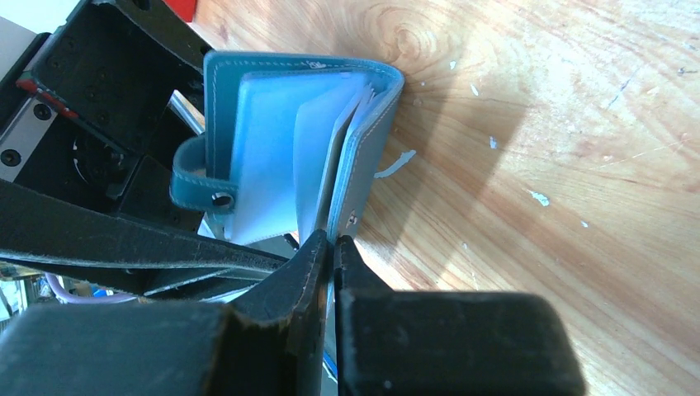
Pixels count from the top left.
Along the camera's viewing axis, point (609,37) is 4 inches out.
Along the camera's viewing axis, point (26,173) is 5 inches out.
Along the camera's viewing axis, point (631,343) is 4 inches out.
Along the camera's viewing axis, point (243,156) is 6 inches out.
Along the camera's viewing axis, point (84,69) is 5 inches out.
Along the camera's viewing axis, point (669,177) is 4 inches out.
